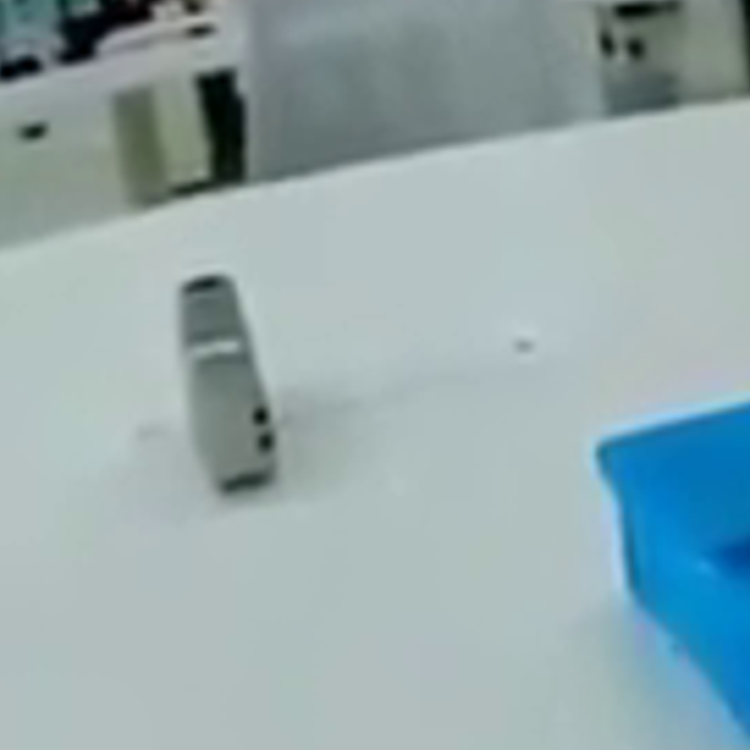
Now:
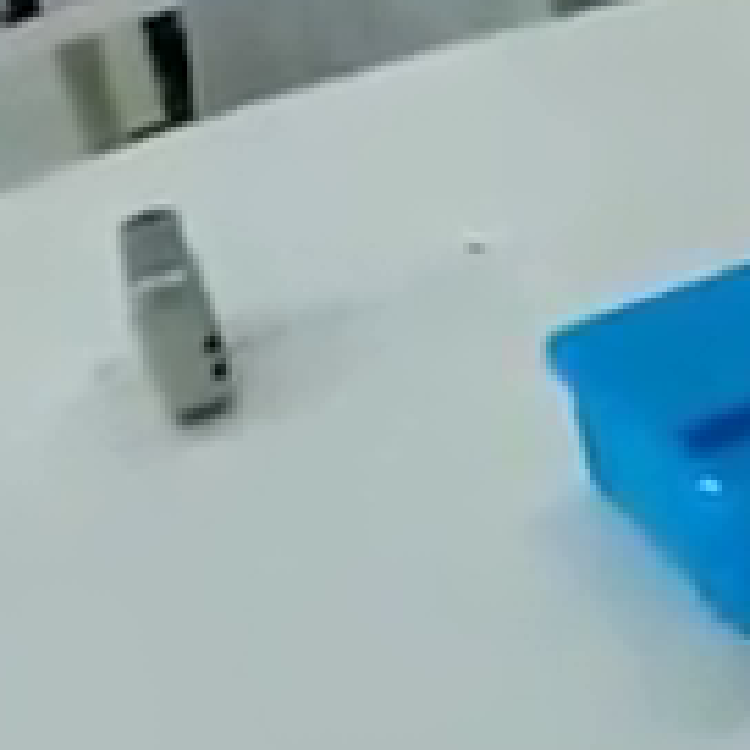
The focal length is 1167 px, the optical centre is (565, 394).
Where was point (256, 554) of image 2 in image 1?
[290, 628]
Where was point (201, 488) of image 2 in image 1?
[237, 552]
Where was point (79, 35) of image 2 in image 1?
[134, 84]
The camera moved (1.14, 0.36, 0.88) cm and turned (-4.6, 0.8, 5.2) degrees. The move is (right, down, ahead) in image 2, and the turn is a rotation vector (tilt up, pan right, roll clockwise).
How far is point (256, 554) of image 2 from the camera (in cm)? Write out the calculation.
Same point in image 1: (290, 628)
Lens distortion: too large to triangulate
Depth by eye ≈ 40.0 cm
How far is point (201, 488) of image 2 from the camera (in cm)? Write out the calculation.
Same point in image 1: (237, 552)
Lens distortion: too large to triangulate
Depth by eye ≈ 44.9 cm
